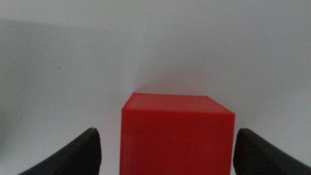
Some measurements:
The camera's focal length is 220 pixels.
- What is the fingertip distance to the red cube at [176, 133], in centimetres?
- Measured at the fingertips, my distance to the red cube at [176, 133] is 3 cm.
